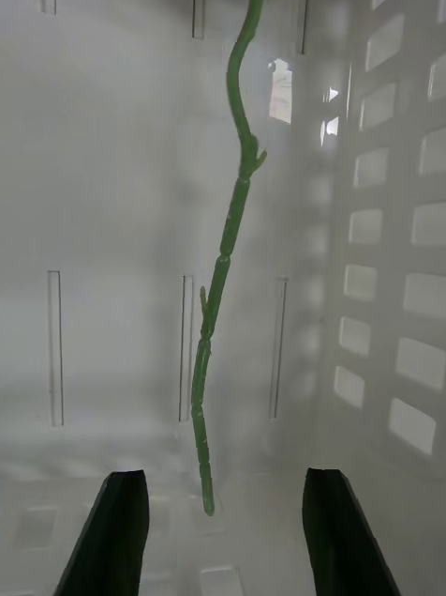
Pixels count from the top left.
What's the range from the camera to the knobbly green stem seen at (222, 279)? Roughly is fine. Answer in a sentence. It's roughly 18 cm from the lens.
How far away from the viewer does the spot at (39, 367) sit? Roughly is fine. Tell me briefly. About 17 cm.
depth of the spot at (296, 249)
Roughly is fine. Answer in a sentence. The depth is 19 cm.
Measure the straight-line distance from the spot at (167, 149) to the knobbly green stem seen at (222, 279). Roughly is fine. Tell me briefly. Roughly 7 cm.
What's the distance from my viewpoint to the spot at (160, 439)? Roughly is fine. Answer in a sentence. It's roughly 19 cm from the lens.
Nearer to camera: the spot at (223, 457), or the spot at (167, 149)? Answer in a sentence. It's the spot at (167, 149).
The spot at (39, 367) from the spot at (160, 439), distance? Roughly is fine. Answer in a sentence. It comes to 7 cm.
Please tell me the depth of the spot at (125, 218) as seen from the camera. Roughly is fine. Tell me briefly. Somewhere near 17 cm.
